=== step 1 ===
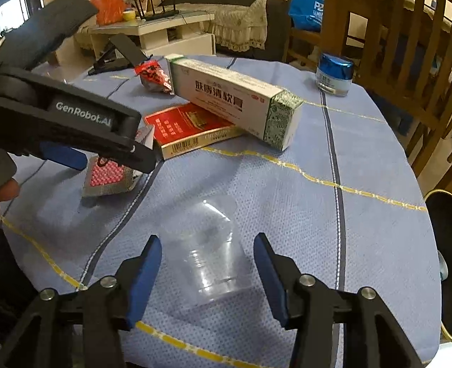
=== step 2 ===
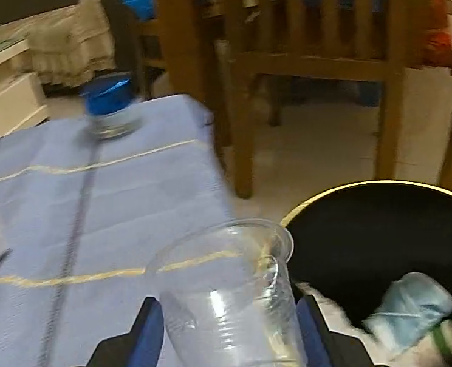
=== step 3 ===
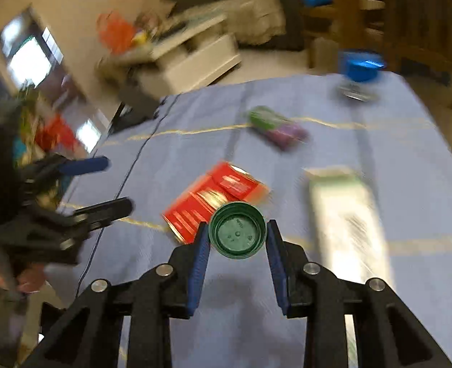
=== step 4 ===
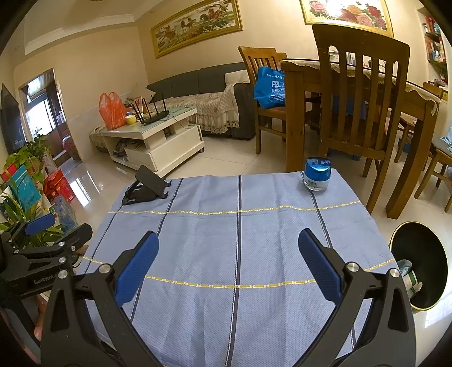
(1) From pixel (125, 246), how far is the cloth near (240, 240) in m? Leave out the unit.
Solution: 0.243
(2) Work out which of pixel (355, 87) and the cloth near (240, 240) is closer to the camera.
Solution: cloth near (240, 240)
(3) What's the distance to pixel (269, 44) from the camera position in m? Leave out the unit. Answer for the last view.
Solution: 1.625
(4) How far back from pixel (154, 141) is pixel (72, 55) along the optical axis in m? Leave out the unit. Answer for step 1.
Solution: 1.941
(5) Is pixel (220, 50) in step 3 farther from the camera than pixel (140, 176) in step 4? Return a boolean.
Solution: True
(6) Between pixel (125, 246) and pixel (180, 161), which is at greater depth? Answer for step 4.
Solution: pixel (180, 161)
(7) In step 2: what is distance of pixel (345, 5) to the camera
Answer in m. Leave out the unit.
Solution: 0.674
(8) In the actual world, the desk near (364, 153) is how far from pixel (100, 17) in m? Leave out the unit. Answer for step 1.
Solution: 2.071
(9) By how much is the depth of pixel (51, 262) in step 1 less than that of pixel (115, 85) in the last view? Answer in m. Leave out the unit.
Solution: 2.313
